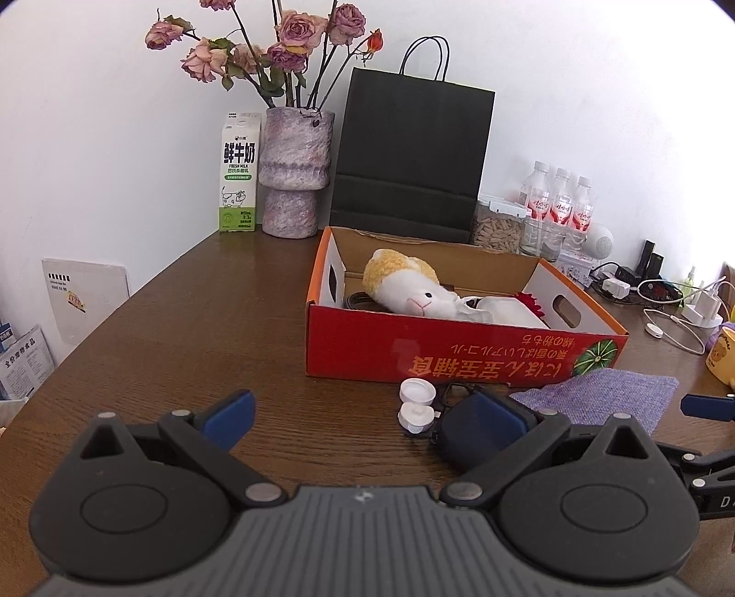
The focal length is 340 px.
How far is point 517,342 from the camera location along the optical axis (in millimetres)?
275

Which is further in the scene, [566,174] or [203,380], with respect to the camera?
[566,174]

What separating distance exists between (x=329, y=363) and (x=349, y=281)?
0.694 feet

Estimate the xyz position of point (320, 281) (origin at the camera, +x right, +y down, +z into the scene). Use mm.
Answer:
(-39, -23, 301)

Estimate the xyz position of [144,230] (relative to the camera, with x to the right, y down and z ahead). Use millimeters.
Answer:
(-558, -194, 722)

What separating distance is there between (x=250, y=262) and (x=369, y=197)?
0.777 ft

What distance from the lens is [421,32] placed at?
51.9 centimetres

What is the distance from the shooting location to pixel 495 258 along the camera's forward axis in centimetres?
48.0

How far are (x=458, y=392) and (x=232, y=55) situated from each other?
617 mm

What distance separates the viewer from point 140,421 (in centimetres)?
21.0

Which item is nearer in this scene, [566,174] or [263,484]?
[263,484]

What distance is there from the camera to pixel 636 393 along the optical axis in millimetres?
194

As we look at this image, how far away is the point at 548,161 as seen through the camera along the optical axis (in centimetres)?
63.0

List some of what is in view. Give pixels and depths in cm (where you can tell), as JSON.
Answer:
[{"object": "plush toy", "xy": [404, 284], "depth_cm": 33.7}, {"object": "purple cloth", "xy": [596, 397]}, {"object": "milk carton", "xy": [239, 171], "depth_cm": 57.4}, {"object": "dark blue pouch", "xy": [463, 440], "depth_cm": 21.0}, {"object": "black paper bag", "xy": [411, 156], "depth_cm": 54.7}, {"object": "red cardboard box", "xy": [459, 353], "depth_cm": 27.8}]

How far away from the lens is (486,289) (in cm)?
50.5

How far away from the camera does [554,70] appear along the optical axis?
20.85 inches

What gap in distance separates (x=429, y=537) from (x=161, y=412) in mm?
247

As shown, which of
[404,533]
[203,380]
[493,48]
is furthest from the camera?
[493,48]
